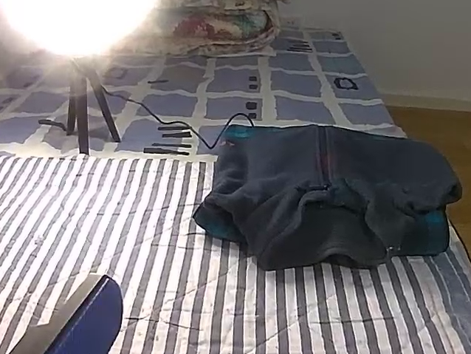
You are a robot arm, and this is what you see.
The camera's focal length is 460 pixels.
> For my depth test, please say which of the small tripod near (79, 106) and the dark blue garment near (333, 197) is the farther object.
The more distant is the small tripod.
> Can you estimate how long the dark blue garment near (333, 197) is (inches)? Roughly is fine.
12 inches or so.
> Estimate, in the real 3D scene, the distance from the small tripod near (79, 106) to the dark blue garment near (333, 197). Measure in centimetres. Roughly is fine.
I'd say 44 centimetres.
